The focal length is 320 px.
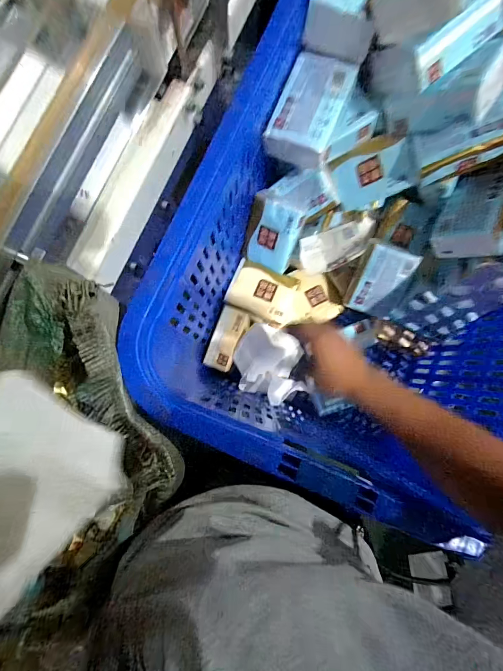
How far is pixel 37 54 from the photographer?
32.2 cm

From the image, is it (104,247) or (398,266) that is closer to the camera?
(104,247)

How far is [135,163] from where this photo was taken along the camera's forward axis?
1.250ft

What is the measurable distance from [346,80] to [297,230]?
0.207 meters

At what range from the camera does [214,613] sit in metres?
0.175

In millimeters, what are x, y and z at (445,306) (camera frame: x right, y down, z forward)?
(334, -49, 558)

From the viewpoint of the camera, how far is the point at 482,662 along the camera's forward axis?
0.136 meters

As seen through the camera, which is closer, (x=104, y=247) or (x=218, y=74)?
(x=104, y=247)

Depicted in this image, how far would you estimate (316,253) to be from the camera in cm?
57.1

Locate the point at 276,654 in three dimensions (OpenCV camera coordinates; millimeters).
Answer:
(12, 151, 154)

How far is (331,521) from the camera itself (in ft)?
1.082

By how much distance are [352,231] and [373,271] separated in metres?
0.085

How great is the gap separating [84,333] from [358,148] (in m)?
0.483

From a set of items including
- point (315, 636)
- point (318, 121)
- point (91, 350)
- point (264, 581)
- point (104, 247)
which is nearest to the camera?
point (315, 636)

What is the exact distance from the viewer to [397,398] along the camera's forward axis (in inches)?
12.99

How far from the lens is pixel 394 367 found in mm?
683

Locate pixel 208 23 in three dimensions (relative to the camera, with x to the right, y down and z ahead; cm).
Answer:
(-5.1, -37.4, 38.9)

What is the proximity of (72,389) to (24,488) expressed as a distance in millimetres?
171

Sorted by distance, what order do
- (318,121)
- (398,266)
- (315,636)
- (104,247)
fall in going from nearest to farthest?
(315,636), (104,247), (318,121), (398,266)

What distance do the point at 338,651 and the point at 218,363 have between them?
463 mm

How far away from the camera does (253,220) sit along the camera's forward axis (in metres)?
0.586

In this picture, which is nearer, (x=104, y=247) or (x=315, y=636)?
(x=315, y=636)

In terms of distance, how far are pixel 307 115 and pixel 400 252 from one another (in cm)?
25.8
